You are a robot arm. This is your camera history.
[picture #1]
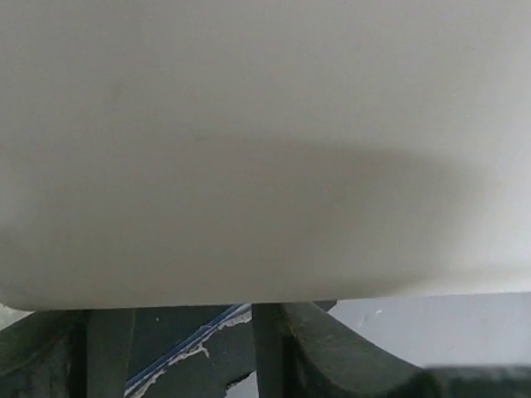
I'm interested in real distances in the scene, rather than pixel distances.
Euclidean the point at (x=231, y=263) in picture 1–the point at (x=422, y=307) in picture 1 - 384 millimeters
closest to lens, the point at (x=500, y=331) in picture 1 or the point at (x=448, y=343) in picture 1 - The point at (x=448, y=343) in picture 1
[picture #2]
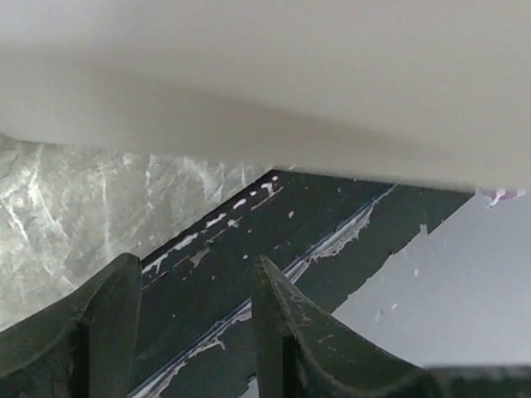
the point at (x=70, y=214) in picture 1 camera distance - 80 millimeters
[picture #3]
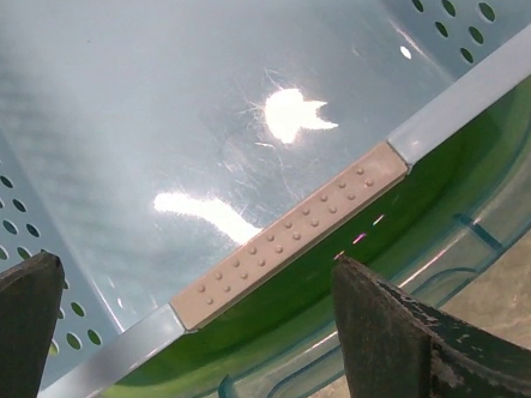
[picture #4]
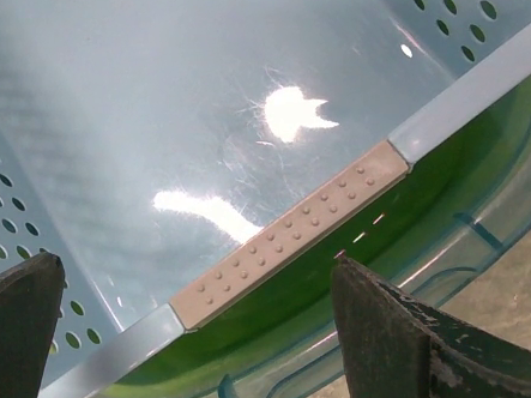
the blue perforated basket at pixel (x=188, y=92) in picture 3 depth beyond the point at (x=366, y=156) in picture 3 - 109 millimeters
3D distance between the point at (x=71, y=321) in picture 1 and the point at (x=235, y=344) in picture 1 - 213 millimeters
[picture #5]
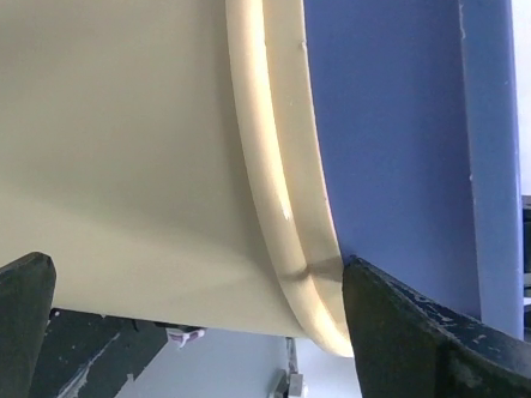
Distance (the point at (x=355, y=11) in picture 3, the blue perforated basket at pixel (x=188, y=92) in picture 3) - 88 millimeters
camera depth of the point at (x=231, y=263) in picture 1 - 88 millimeters
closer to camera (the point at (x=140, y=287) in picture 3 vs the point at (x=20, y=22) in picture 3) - The point at (x=140, y=287) in picture 3
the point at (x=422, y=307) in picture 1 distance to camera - 439 millimeters
